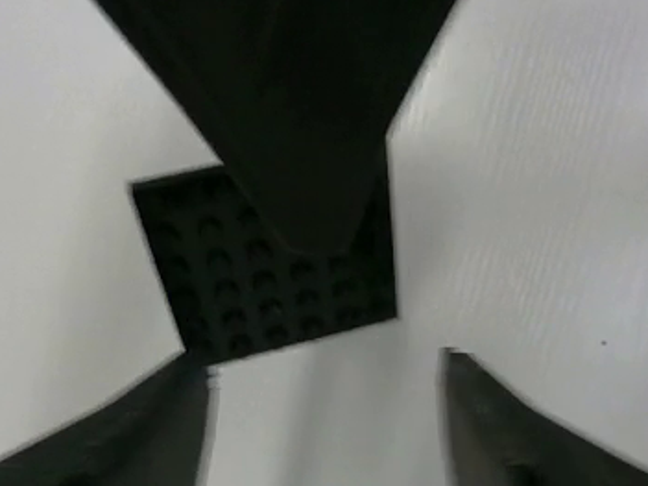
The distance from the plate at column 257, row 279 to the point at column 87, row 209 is 245 millimetres.
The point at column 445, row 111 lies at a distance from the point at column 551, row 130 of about 52 millimetres.
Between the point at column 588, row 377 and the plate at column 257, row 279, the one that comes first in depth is the plate at column 257, row 279.
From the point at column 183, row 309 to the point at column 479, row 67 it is 258 millimetres.
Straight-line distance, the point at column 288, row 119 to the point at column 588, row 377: 271 millimetres.
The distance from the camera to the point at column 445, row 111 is 355 millimetres.
